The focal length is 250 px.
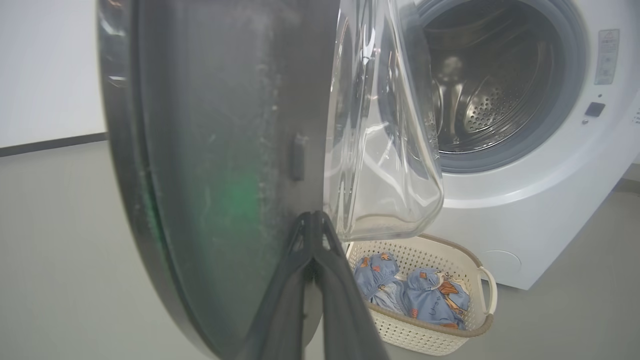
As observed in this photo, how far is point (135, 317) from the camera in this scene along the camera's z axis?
51.8 cm

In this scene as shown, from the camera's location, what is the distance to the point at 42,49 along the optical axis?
0.832 m

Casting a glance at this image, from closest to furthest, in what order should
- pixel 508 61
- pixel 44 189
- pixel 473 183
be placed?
pixel 508 61 < pixel 473 183 < pixel 44 189

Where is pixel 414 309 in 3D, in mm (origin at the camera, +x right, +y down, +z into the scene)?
(198, 279, 505)

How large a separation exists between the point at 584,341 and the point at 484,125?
520 millimetres

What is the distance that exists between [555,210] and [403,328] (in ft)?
1.217

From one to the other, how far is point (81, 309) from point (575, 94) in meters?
1.039

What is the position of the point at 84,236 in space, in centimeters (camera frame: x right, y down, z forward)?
(-66.8, 17.9, 68.9)

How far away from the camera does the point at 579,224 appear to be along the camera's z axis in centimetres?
46.0

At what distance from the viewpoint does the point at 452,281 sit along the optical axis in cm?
52.1

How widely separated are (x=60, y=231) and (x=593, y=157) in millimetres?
1282

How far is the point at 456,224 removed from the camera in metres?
0.549

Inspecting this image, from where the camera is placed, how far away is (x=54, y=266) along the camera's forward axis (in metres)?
0.602

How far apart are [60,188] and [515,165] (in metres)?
1.346

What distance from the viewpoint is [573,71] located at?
1.211 feet

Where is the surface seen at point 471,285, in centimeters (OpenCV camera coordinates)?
(31.7, 23.2, 50.6)

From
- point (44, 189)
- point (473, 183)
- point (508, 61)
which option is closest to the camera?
point (508, 61)

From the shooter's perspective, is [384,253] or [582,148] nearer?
[582,148]

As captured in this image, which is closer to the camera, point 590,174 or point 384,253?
point 590,174

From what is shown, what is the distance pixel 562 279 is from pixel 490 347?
0.337m

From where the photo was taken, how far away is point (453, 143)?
1.662ft

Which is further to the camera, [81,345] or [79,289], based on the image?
[79,289]

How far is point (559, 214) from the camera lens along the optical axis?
1.522 feet
